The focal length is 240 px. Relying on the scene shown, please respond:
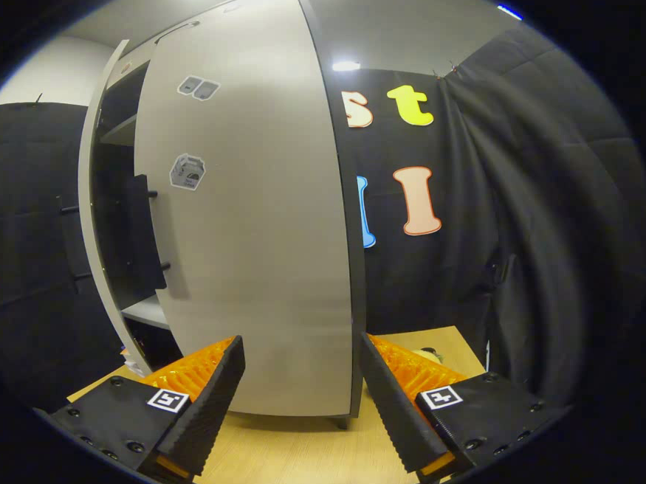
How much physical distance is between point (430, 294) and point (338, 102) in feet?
3.03

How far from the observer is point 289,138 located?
0.715 feet

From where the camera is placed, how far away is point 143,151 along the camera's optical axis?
0.22 metres

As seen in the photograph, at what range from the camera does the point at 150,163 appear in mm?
221

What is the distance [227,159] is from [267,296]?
17.8 centimetres

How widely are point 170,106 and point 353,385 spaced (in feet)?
1.65

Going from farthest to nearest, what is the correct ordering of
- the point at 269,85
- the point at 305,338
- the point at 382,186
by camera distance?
1. the point at 382,186
2. the point at 305,338
3. the point at 269,85

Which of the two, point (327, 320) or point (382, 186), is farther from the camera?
point (382, 186)

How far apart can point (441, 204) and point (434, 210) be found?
0.05 m

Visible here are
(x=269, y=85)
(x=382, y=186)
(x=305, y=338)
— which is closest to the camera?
(x=269, y=85)

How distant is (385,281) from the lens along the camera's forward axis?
0.88 meters

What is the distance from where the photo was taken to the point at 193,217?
0.24 meters

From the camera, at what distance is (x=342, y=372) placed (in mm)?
277

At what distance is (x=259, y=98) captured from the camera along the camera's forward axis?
0.21 meters

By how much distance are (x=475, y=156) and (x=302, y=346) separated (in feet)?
3.47

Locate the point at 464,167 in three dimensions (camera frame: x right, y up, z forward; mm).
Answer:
(636, 365, 862)

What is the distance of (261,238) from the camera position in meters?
0.24

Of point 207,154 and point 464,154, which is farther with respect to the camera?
point 464,154

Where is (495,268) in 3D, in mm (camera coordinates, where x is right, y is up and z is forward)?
(709, -123, 769)

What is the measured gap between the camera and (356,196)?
0.748ft

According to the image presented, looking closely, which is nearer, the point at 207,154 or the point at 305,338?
the point at 207,154

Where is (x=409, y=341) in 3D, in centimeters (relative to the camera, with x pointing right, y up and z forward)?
(30.3, -38.2, 70.6)

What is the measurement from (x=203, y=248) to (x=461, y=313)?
1.02m
